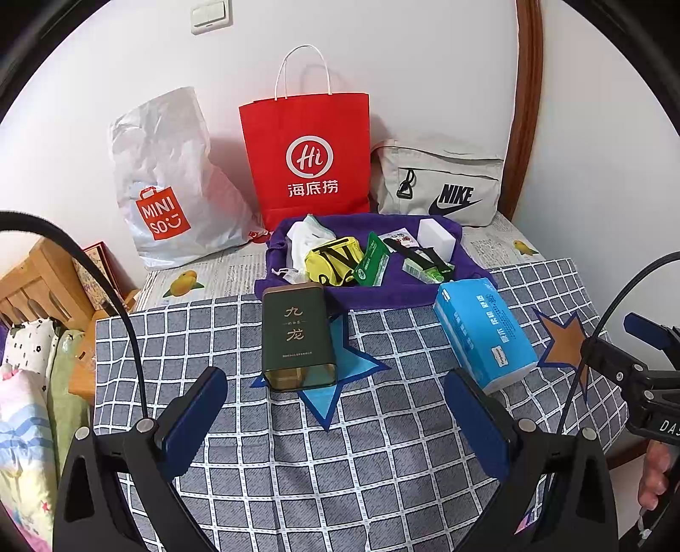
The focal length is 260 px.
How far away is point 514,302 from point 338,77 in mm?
580

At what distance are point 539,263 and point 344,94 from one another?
0.502 m

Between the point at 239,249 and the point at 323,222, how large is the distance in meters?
0.179

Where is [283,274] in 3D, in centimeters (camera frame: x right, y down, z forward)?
(-8.0, -3.2, 40.0)

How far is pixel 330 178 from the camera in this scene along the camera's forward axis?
0.462m

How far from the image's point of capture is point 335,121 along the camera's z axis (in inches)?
15.03

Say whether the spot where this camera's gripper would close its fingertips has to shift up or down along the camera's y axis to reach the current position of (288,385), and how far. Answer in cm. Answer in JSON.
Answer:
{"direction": "down", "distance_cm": 7.1}

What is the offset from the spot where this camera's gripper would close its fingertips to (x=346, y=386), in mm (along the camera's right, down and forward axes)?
(14, 76, 173)

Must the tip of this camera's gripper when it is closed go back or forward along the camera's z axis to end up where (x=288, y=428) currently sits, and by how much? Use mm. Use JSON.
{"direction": "forward", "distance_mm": 135}

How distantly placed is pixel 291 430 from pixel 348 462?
2.89 inches

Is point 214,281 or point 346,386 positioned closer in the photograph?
point 346,386

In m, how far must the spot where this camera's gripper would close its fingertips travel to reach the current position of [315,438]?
0.177

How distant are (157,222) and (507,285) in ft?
2.095

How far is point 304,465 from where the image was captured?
0.236 metres

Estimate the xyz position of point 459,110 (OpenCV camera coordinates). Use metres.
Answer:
(0.324, -0.485, 0.498)

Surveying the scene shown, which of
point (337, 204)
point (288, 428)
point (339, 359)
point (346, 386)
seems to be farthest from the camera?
point (337, 204)

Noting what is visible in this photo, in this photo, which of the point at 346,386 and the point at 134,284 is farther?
the point at 134,284

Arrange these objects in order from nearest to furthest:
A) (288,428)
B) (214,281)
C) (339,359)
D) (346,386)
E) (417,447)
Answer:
(417,447)
(288,428)
(346,386)
(339,359)
(214,281)

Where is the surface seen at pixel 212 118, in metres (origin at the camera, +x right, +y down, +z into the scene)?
(-0.273, -0.394, 0.435)

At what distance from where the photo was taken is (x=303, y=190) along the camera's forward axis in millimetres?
475

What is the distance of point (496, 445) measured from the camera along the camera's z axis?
61 millimetres

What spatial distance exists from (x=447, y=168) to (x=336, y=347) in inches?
17.17

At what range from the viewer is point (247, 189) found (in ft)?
1.899

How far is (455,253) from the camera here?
43.8 centimetres

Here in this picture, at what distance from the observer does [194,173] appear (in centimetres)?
34.1

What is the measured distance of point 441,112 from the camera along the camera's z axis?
0.504 metres

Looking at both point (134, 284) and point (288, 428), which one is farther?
point (134, 284)
